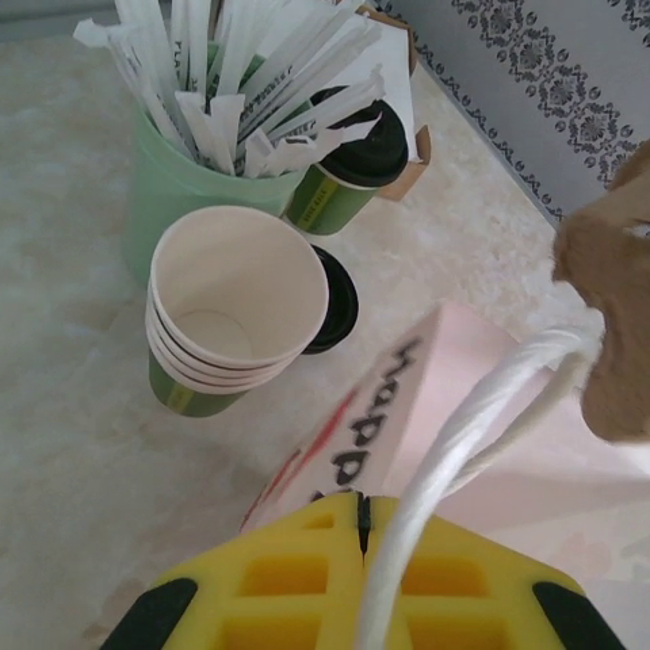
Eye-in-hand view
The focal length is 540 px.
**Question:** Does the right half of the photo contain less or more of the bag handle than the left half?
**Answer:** more

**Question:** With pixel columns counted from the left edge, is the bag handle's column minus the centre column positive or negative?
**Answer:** positive

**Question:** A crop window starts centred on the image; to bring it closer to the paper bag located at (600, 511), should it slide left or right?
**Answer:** right

